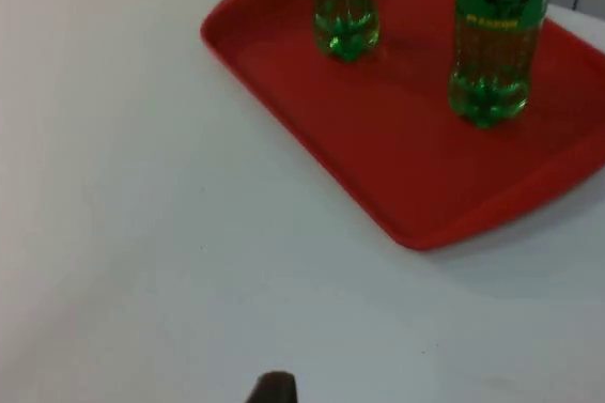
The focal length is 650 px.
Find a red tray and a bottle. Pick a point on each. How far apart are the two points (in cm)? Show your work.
Red tray: at (437, 181), depth ≈ 50.5 cm
Bottle: at (501, 2), depth ≈ 43.9 cm
Gap across the image ≈ 11.7 cm
Depth gap = 50.5 − 43.9 = 6.6 cm
Distance = √(gap across the image² + depth gap²) = √(11.7² + 6.6²) = 13.4 cm
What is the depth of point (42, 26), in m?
0.696
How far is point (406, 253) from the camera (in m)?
0.475
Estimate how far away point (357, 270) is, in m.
0.471
